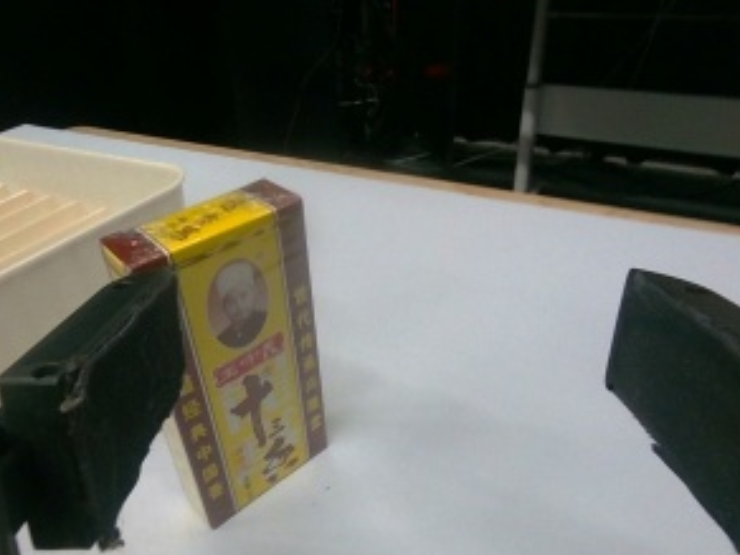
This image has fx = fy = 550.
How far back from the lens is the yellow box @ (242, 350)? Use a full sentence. The yellow box @ (242, 350) appears at a camera distance of 18.2 centimeters.
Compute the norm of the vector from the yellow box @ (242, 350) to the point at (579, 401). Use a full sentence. The segment joining the yellow box @ (242, 350) and the point at (579, 401) has a length of 16.7 centimeters.
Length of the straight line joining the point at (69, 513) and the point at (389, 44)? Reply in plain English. Straight-line distance, the point at (69, 513) to the point at (389, 44): 181.0 centimeters.
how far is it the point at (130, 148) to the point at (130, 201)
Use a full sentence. The distance from the point at (130, 148) to the point at (130, 201) is 32.6 centimeters.
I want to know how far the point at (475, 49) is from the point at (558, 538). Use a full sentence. The distance of the point at (475, 49) from the point at (558, 538) is about 170.0 centimeters.
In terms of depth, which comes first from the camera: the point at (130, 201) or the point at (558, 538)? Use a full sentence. Of the two, the point at (130, 201) and the point at (558, 538), the one nearest the camera is the point at (558, 538).
